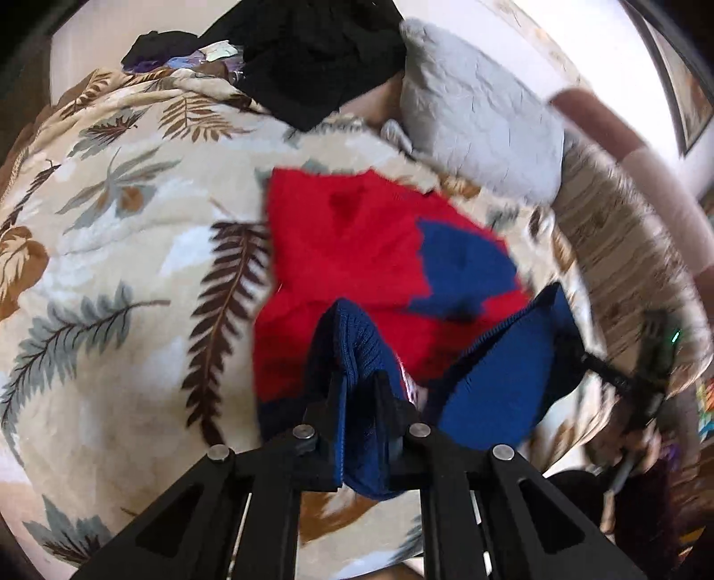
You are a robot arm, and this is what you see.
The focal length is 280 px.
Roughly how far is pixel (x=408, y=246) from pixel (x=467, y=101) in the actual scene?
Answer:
around 15.9 inches
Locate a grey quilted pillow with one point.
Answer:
(x=482, y=125)
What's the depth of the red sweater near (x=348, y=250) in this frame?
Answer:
around 10.2 inches
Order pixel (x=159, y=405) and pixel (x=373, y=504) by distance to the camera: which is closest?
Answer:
pixel (x=159, y=405)
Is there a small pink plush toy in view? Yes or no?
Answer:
no
